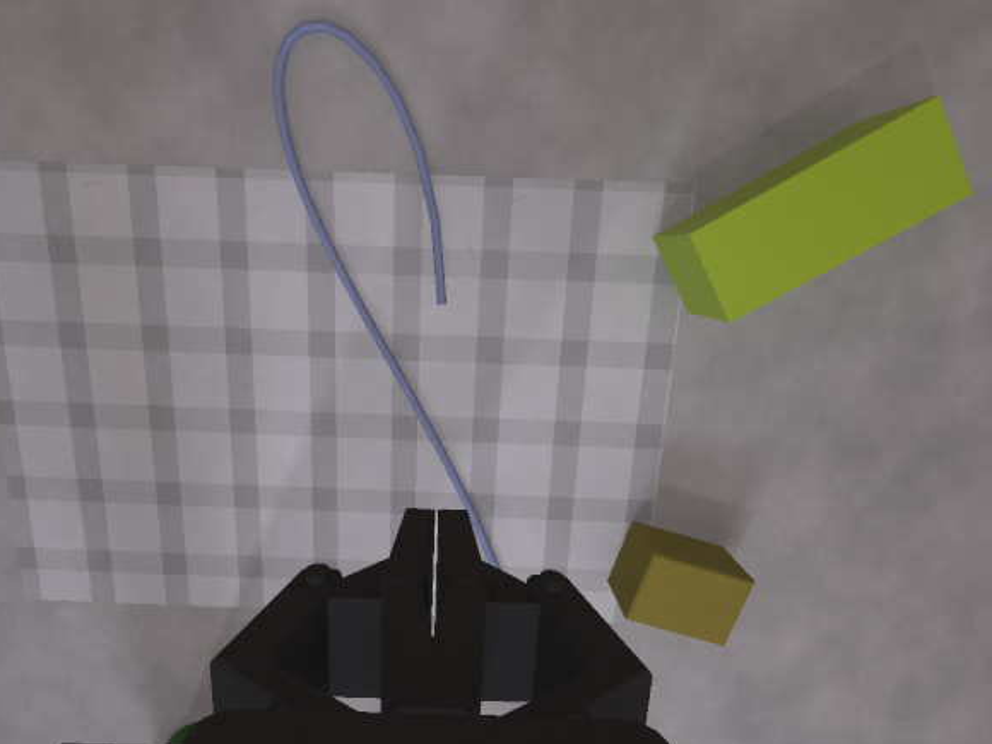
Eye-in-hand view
### State the lateral offset of the block at (814, 211) with respect to the gripper tips. (in centimetres)
18.2 cm to the right

### If we only count the gripper's forward direction, how far is the block at (678, 584) from the fingertips in centimetres?
~16.7 cm

### does the point at (761, 224) fall within 48 cm of gripper tips
Yep

### Looking down the gripper's axis, how far ahead of the tips is the block at (814, 211) in centimetres?
~15.7 cm

### would 10 cm of forward travel leave the gripper short of the point at (313, 289)
Yep

### Camera view: the block at (678, 584) left or right of the gripper?
Right

### Is the robot's tool lined up with the point at (313, 289), allowing 4 cm of error?
Nope

